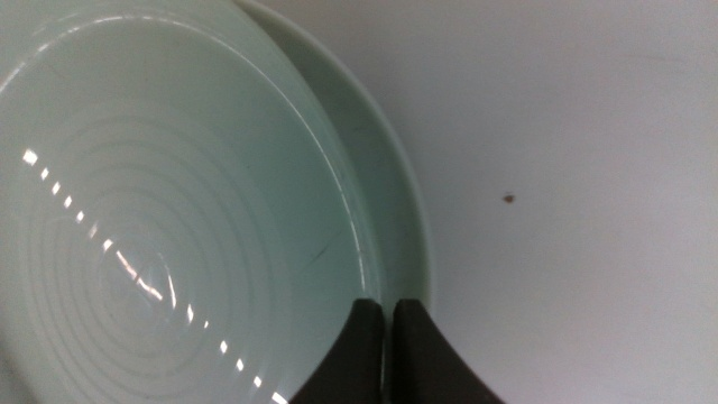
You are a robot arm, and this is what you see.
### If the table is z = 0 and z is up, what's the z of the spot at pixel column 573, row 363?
0.0 inches.

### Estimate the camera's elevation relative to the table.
6.6 inches.

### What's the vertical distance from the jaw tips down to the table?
2.3 inches.

